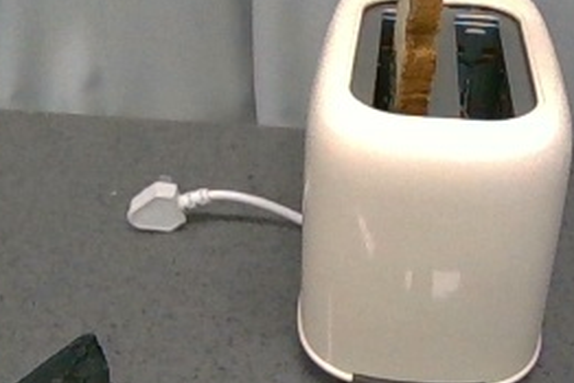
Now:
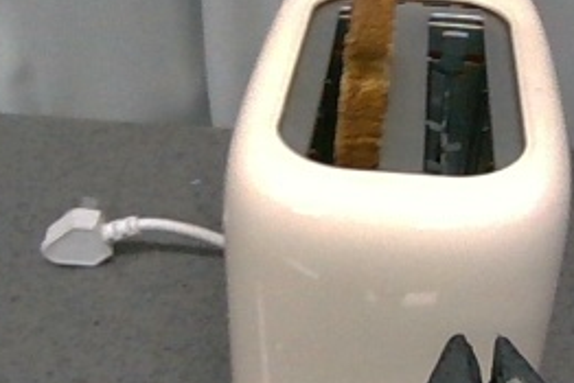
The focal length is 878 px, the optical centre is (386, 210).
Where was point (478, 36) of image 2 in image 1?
[494, 32]
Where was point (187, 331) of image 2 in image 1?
[253, 279]
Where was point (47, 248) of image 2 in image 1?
[132, 214]
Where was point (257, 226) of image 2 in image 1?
[331, 161]
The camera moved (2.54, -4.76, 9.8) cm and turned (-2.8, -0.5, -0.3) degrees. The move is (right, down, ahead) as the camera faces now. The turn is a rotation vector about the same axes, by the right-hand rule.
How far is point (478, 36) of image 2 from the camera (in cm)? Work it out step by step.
Same point in image 1: (494, 32)
Lens distortion: small
Corrected for the turn = (494, 32) rotated by (2.8, 0.5, 0.3) degrees = (504, -13)
Disparity in y = -13 − 36 = -49 px
Pixels from centre = -13 − 210 = -223 px
Depth = (focal length × move down − pixels from centre × move ahead) / disparity = (878 × (-4.76) − (-223) × 9.8) / (-49) = (-4179.28 − (-2185.4)) / (-49) = -1993.88 / (-49) = 40.7 cm
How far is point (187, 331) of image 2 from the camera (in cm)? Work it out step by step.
Same point in image 1: (253, 279)
Lens distortion: small
Corrected for the turn = (253, 279) rotated by (2.8, 0.5, 0.3) degrees = (261, 235)
Disparity in y = 235 − 331 = -96 px
Pixels from centre = 235 − 210 = 25 px
Depth = (focal length × move down − pixels from centre × move ahead) / disparity = (878 × (-4.76) − 25 × 9.8) / (-96) = (-4179.28 − 245) / (-96) = -4424.28 / (-96) = 46.1 cm
